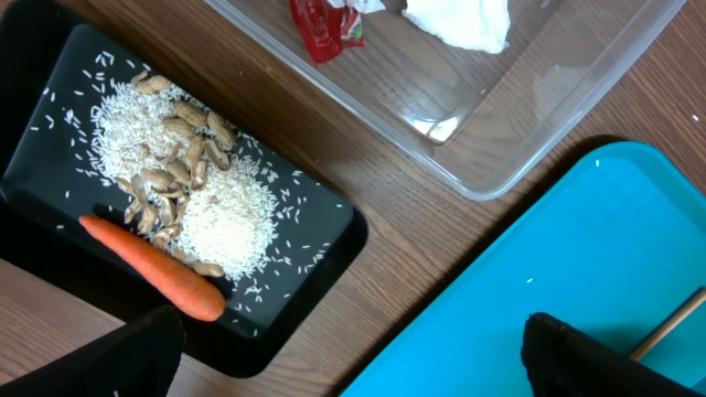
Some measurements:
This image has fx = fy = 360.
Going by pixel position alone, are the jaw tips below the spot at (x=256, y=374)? Nope.
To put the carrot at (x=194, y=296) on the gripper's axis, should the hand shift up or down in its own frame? You'd move down.
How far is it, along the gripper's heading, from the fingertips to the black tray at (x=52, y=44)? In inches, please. Looks like 7.9 inches.
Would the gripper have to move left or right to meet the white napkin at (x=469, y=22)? right
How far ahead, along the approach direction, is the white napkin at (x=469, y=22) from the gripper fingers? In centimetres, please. 20.6 centimetres more.
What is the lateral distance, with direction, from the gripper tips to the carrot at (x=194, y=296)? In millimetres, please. 132 millimetres left.
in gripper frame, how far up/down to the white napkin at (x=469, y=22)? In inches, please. The gripper should go 2.9 inches up.
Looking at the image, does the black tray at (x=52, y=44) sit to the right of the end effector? nope
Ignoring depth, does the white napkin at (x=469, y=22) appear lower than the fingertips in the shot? Nope.
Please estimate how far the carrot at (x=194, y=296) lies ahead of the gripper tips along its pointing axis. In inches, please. Around 6.3 inches forward.
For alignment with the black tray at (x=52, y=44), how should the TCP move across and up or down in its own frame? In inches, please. It's 8.3 inches left and 2.4 inches up.
